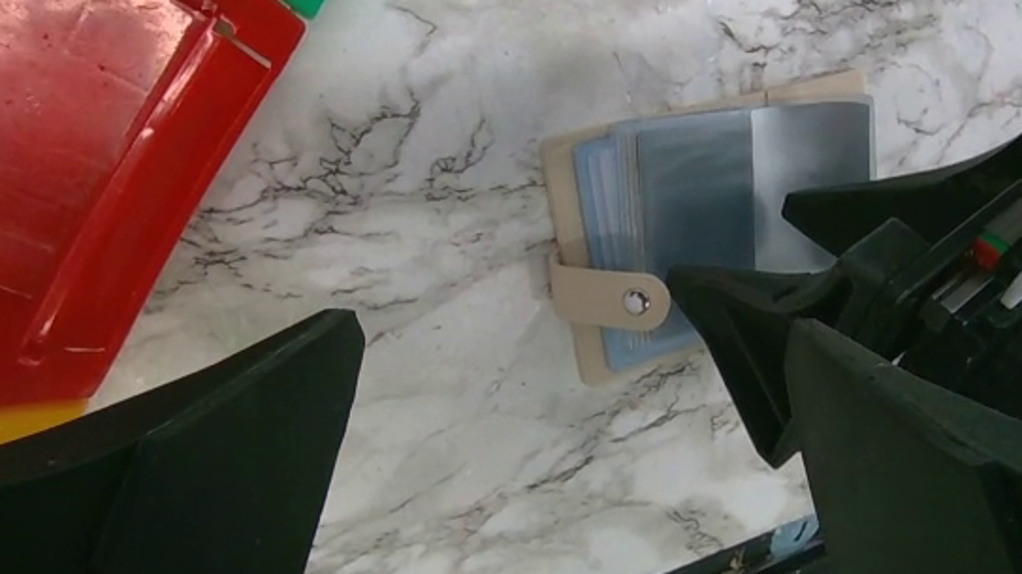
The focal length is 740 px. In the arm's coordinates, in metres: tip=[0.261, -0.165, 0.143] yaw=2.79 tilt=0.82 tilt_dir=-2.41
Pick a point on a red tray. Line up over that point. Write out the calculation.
Red tray: pixel (136, 49)
Where the gripper would land: (415, 243)
Error right in the picture ~ -0.080 m
Error up in the picture ~ 0.063 m
Picture right, in the arm's axes = (cos(yaw), sin(yaw)) = (cos(2.79), sin(2.79)) = (-0.939, 0.344)
Picture up, in the arm's axes = (-sin(yaw), cos(yaw)) = (-0.344, -0.939)
Move = error right * picture right + error up * picture up = -0.080 * (-0.939, 0.344) + 0.063 * (-0.344, -0.939) = (0.053, -0.087) m
Target = tip + move = (0.261, -0.165) + (0.053, -0.087) = (0.314, -0.252) m
Distance to move = sqrt(0.053**2 + (-0.087)**2) = 0.102 m
Lined up before moving (within 0.02 m)? 0.102 >= 0.02, so no
